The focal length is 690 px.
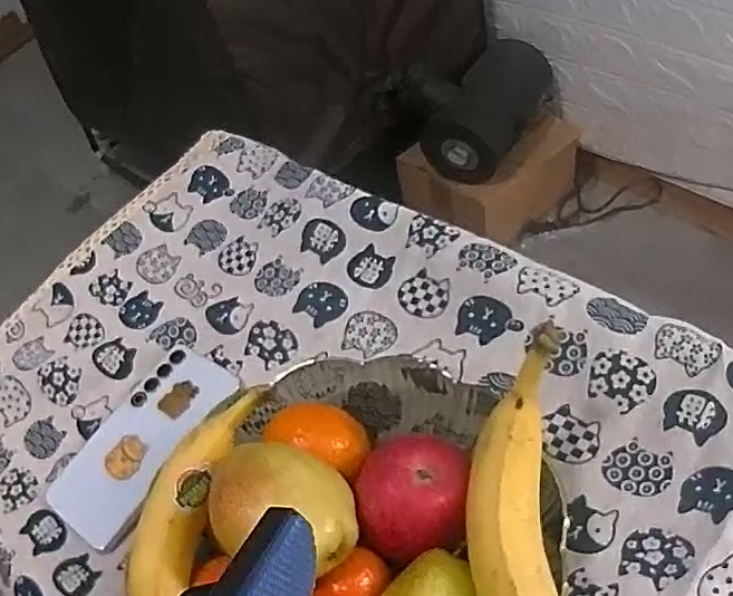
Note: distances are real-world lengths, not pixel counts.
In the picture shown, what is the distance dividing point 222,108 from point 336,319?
416 millimetres

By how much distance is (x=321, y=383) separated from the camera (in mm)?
449

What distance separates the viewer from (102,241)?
0.610m

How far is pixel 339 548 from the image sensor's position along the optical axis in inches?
12.49

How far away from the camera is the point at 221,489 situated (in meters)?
0.327

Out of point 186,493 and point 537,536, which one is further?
point 186,493

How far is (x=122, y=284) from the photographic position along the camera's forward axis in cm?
58.2

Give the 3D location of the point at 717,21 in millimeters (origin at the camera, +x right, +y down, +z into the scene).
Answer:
(425, -363, 742)

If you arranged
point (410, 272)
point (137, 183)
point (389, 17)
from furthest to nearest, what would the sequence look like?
point (137, 183), point (389, 17), point (410, 272)

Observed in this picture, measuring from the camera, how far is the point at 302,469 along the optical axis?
0.328m

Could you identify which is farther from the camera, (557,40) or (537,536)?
(557,40)

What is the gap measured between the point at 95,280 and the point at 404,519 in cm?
38.5

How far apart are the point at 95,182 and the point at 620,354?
1.327m

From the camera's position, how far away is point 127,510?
430 millimetres

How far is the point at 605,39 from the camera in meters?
0.892

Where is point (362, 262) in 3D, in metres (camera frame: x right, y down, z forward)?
(-0.004, -0.027, 0.526)

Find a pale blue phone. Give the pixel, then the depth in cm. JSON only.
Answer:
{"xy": [141, 457], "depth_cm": 45.7}

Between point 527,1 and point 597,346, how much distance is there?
720 millimetres
